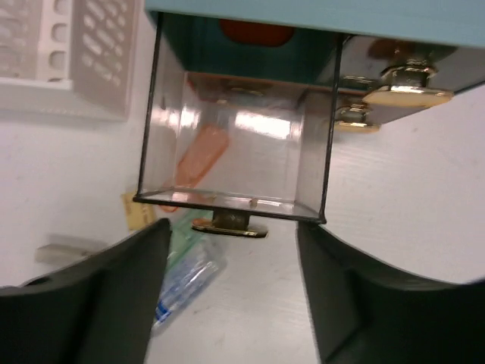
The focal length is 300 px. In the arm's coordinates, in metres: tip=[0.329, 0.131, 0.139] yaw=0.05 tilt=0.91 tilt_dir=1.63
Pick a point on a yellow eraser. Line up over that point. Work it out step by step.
Yellow eraser: pixel (140, 214)
Spot straight below the gripper: (233, 222)
Offset right in the picture ≈ -0.083 m
Offset up in the picture ≈ -0.001 m
Picture right, in the arm's axes = (cos(yaw), sin(yaw)) = (cos(0.05), sin(0.05)) = (0.999, 0.050)
Picture up, in the arm's axes = (-sin(yaw), cos(yaw)) = (-0.050, 0.999)
Move = offset right * picture right + offset up * picture up = -0.083 * (0.999, 0.050) + (-0.001) * (-0.050, 0.999) = (-0.083, -0.005) m
New position = tip + move = (0.329, 0.131) + (-0.083, -0.005) = (0.246, 0.126) m
Length of the move = sqrt((-0.083)^2 + (-0.005)^2) = 0.083 m
Lined up before moving (within 0.02 m)? 0.083 >= 0.02, so no
